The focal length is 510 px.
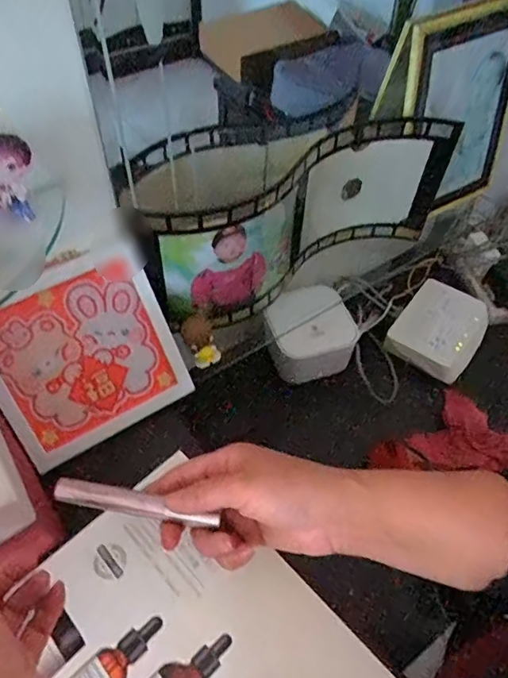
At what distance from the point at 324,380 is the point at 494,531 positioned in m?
0.462

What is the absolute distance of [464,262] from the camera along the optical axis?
0.929 metres

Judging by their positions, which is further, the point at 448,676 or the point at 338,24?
the point at 338,24

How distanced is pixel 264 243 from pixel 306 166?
0.092m

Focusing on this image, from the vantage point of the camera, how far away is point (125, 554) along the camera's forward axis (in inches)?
15.35

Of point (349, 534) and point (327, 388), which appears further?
point (327, 388)

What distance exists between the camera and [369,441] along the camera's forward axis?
746mm

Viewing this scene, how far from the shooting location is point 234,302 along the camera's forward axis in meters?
0.597

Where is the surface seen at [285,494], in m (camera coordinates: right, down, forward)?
(0.019, 0.093, 0.306)

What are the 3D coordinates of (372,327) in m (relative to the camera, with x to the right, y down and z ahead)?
(0.190, -0.018, 0.823)

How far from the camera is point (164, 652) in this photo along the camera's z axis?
1.144 feet

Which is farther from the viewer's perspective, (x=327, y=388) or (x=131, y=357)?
(x=327, y=388)

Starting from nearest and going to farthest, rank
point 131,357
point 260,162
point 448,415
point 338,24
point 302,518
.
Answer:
point 302,518
point 131,357
point 260,162
point 448,415
point 338,24

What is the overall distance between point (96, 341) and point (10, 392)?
9.2 centimetres

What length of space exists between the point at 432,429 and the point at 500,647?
0.414 metres

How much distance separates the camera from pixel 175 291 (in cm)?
55.8

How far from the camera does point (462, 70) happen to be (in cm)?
83.1

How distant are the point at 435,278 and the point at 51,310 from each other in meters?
0.660

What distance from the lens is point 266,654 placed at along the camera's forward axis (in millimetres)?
347

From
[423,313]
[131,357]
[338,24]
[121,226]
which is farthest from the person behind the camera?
[338,24]

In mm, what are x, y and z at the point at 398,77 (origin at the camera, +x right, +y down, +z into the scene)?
(167, -303, 595)

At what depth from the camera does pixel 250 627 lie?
14.07 inches

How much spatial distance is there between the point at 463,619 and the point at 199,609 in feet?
0.590
